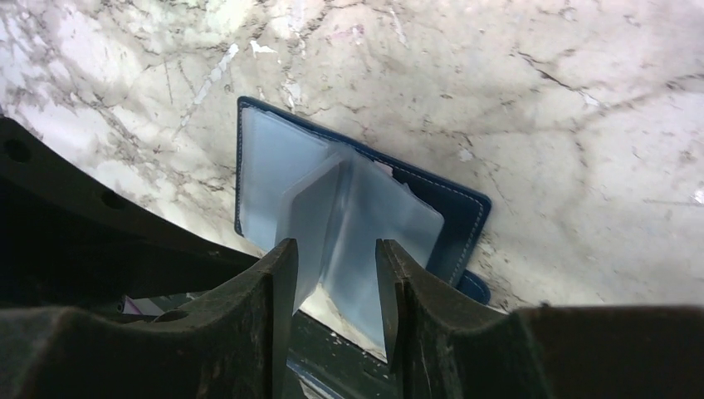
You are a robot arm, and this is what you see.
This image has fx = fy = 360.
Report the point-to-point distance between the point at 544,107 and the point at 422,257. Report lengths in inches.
~3.5 inches
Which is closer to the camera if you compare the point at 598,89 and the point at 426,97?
The point at 598,89 is nearer.
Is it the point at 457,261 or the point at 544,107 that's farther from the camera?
The farther one is the point at 457,261.
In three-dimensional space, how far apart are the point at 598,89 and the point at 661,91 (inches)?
Roughly 0.7 inches in a straight line.
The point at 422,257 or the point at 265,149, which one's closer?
The point at 422,257 is closer to the camera.
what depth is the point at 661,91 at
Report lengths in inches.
4.6 inches or so.
